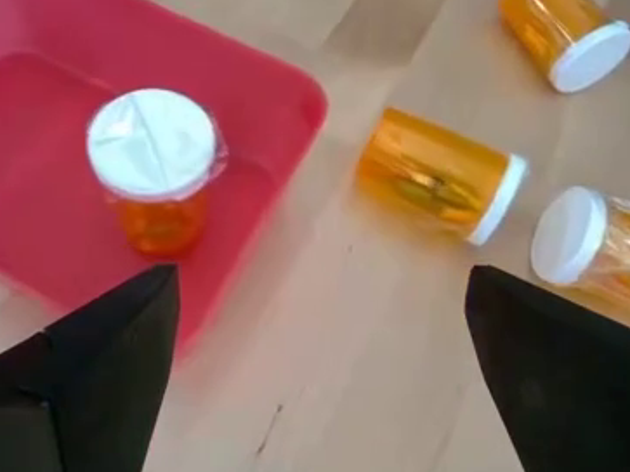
Fingertips to the white cap at pixel (151,129): how far?
115 mm
Find: distance between gripper tips and the orange bottle at pixel (575,40).
267 mm
